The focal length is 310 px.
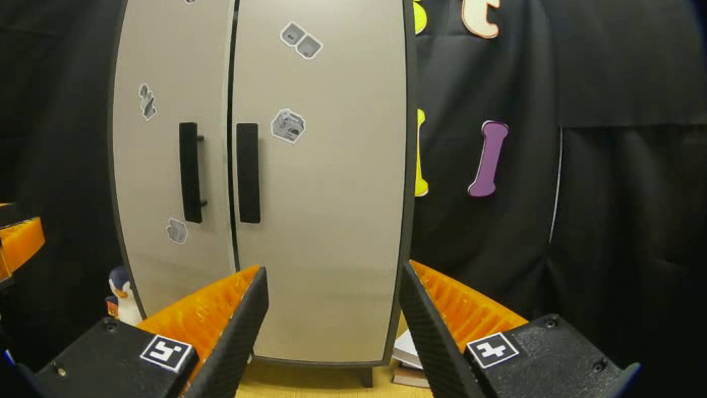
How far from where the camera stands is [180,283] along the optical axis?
45.1cm

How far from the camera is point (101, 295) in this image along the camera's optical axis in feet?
2.289

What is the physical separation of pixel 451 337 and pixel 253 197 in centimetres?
35.2

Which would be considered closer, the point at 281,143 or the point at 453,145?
the point at 281,143

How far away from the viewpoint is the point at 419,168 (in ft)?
3.275

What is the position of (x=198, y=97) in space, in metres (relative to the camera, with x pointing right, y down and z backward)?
(-0.212, -0.155, -0.364)

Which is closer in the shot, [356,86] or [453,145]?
[356,86]

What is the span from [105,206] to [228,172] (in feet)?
2.187

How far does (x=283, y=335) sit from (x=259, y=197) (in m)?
0.282

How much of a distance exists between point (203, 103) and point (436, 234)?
0.915m

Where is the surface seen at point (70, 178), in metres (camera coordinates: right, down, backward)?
(-0.821, -0.031, -0.594)

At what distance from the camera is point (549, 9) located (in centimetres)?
80.7

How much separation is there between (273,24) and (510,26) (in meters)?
0.992

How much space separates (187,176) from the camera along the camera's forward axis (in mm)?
382

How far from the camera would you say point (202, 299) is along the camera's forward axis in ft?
0.374

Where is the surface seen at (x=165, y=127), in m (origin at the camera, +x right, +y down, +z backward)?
(-0.274, -0.111, -0.376)

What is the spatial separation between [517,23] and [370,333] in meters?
1.225

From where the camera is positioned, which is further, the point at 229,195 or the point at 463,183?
the point at 463,183

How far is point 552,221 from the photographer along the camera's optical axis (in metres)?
1.053

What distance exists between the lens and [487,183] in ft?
3.352

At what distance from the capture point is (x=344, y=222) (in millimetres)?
409
